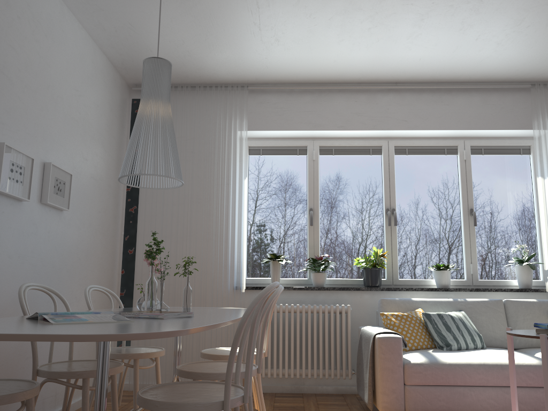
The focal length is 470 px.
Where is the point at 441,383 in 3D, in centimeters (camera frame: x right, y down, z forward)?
(110, 112, 313)

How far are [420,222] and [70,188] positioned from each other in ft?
10.5

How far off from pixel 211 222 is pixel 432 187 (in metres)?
2.23

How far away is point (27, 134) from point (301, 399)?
9.48ft

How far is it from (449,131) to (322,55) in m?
1.51

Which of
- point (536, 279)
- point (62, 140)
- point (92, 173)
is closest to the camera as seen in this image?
point (62, 140)

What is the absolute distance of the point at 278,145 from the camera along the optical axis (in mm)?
4856

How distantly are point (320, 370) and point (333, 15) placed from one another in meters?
2.86

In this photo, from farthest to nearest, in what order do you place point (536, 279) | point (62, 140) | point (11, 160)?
1. point (536, 279)
2. point (62, 140)
3. point (11, 160)

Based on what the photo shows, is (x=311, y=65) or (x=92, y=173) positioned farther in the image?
(x=311, y=65)

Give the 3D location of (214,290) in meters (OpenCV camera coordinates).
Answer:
(-0.54, 0.70, 4.33)

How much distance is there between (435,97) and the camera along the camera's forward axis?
465 centimetres

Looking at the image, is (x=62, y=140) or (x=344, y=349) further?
(x=344, y=349)

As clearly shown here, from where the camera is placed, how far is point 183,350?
4275mm

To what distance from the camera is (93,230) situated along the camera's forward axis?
390 centimetres

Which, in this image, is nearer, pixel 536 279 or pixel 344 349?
pixel 344 349

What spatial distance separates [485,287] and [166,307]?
11.1 ft

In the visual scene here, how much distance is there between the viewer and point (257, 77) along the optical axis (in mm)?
4542

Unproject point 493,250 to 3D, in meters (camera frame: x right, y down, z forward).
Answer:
(2.15, 0.36, 4.64)

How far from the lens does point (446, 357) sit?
3.26 m

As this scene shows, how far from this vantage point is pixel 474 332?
3684mm

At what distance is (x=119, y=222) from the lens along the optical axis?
14.7 feet

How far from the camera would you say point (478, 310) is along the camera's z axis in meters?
3.95
